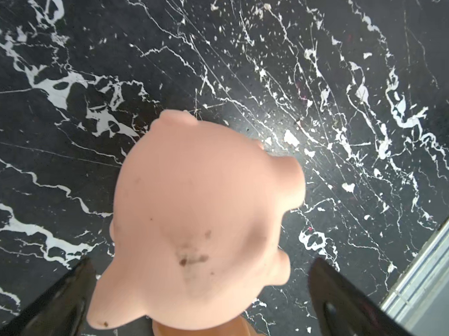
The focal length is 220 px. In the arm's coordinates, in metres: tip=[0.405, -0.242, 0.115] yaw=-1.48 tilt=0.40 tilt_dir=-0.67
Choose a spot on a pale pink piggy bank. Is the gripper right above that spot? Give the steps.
Pale pink piggy bank: at (206, 194)
Going straight down, the gripper lands at: (203, 267)
Offset right in the picture ~ 0.004 m
Offset up in the picture ~ 0.029 m
Picture right, in the arm's axes = (cos(yaw), sin(yaw)) = (cos(-1.48), sin(-1.48)) = (0.091, -0.996)
Picture up, in the arm's axes = (-sin(yaw), cos(yaw)) = (0.996, 0.091)
Move = offset right * picture right + offset up * picture up = 0.004 * (0.091, -0.996) + 0.029 * (0.996, 0.091) = (0.029, -0.001) m
New position = tip + move = (0.405, -0.242) + (0.029, -0.001) = (0.434, -0.243) m
Length of the move = sqrt(0.029**2 + (-0.001)**2) = 0.029 m
Lined up (within 0.02 m)? 0.029 >= 0.02, so no
